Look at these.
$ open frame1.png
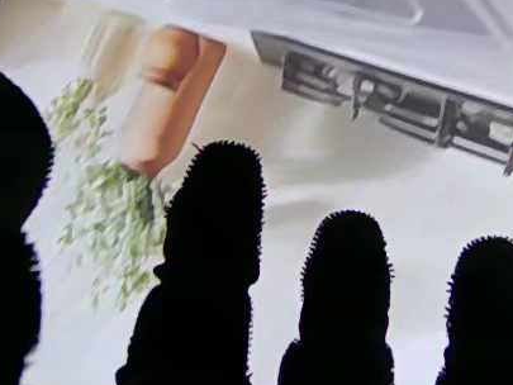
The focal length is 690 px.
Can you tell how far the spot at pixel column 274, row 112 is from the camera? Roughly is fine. 57 cm
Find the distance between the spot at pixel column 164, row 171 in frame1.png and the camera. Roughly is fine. 60 cm
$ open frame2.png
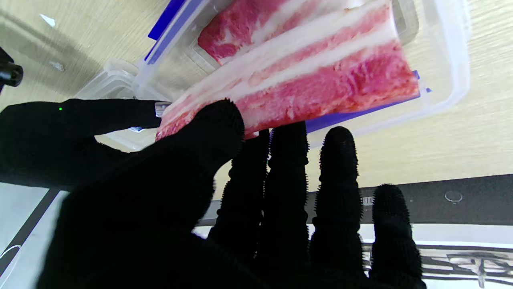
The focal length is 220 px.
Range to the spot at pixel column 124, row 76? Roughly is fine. 25 cm
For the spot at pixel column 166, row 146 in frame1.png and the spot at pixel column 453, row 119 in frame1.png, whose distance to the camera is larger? the spot at pixel column 166, row 146 in frame1.png
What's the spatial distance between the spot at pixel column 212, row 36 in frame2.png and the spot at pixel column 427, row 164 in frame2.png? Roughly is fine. 34 cm
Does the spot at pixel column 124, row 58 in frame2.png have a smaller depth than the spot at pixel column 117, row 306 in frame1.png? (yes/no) yes
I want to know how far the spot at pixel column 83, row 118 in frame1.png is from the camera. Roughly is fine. 66 cm
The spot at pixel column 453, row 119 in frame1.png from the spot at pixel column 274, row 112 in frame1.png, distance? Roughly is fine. 15 cm
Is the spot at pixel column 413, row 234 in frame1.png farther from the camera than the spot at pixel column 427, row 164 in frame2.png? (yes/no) yes
